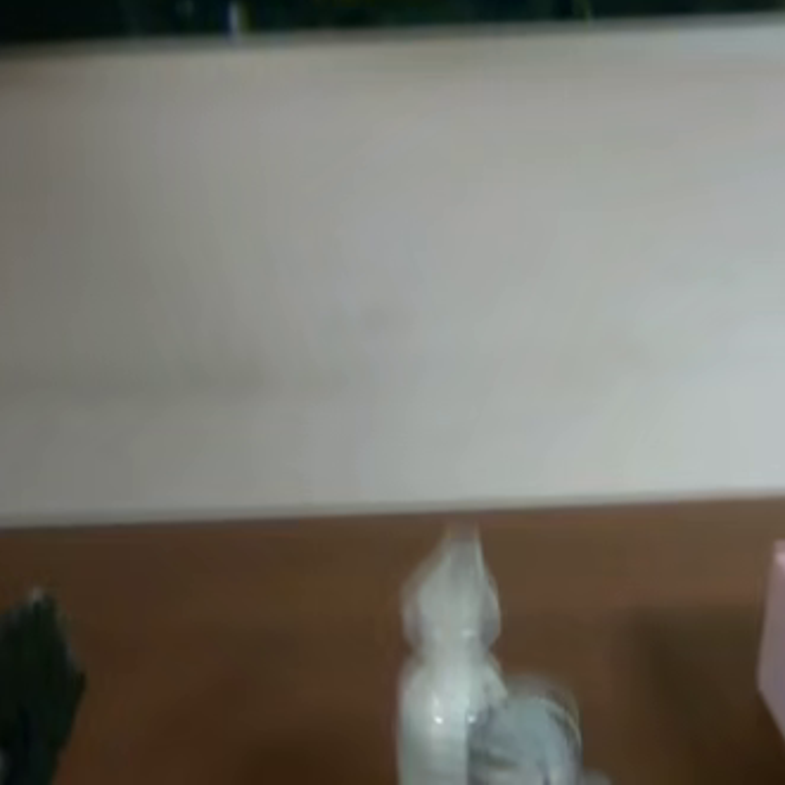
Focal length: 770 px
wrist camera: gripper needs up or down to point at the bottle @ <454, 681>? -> down
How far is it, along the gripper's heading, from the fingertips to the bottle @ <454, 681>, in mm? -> 127
